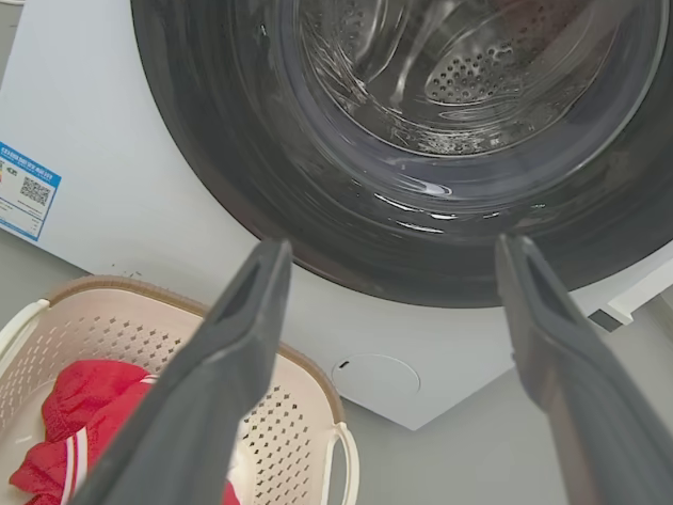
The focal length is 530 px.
Question: Please report the distance between the lens and pixel x=302, y=27.
Answer: 43.4 centimeters.

Question: how far between pixel x=469, y=20 and the door at x=470, y=30
Answer: 0.8 centimeters.

Question: Need the farther of pixel x=532, y=262 and pixel x=509, y=83 from the camera.
Answer: Pixel x=509, y=83.

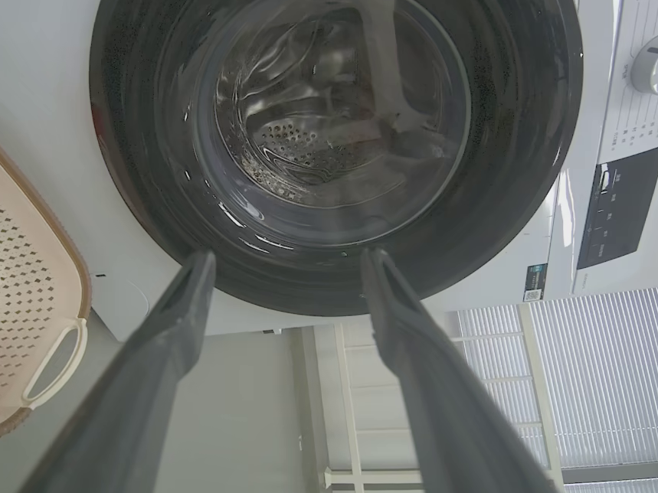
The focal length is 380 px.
Question: Please report the distance between the lens and pixel x=63, y=321.
Answer: 43.6 centimeters.

Question: how far between pixel x=195, y=26 and the door at x=520, y=125
Answer: 33.1 centimeters.

Question: Need the farther of pixel x=515, y=10 and the door at x=520, y=125 from the camera.
Answer: The door at x=520, y=125.

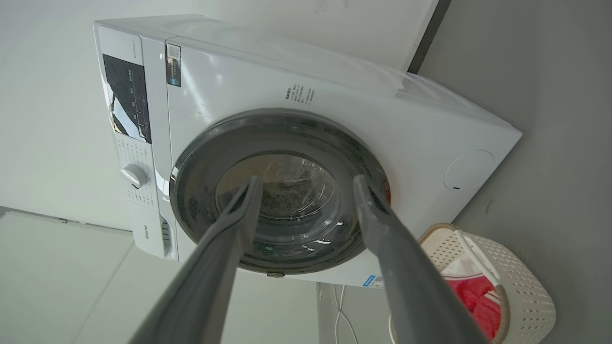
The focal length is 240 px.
Question: Please report the distance between the lens and pixel x=46, y=248.
Answer: 128.2 centimeters.

Question: how far between the door at x=191, y=196 and pixel x=439, y=130
Answer: 52.4 centimeters.

Question: Need the farther of the door at x=191, y=196 and pixel x=176, y=253 from the camera.
Answer: Pixel x=176, y=253.

